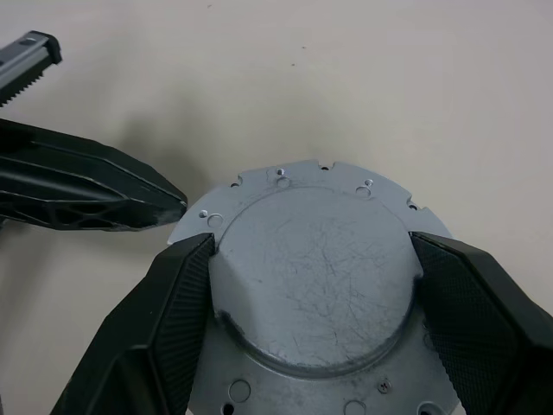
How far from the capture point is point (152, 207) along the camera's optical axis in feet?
0.36

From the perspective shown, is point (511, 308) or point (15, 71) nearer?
point (511, 308)

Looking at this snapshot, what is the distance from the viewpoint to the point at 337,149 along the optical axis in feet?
0.56

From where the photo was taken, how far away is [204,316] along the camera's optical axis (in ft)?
0.28

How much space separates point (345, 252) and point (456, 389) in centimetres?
3.9

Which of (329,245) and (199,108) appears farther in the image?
(199,108)

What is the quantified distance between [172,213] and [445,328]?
85 millimetres

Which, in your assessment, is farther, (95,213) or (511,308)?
(95,213)

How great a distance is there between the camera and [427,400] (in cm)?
7.6

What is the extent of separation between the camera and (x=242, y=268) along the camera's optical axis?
0.301 ft

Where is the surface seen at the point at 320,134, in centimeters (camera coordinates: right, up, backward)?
(2.5, 3.8, -17.8)

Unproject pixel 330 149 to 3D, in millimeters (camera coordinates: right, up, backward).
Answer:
(29, 30, -172)

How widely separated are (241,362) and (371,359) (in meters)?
0.03

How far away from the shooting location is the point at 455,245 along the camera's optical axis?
82 mm

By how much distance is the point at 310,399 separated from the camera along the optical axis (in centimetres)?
7.5

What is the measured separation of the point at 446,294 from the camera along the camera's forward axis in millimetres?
77

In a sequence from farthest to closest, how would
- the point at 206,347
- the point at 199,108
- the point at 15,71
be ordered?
the point at 199,108 → the point at 15,71 → the point at 206,347

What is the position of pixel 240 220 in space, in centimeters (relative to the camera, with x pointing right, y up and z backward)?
(-1.0, -0.4, -10.2)

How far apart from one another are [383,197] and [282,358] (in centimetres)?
5.8

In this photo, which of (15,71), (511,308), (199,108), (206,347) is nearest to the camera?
(511,308)

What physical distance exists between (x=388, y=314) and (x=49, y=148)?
0.372 ft

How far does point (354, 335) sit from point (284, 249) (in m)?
0.03

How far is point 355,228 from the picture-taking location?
98 mm
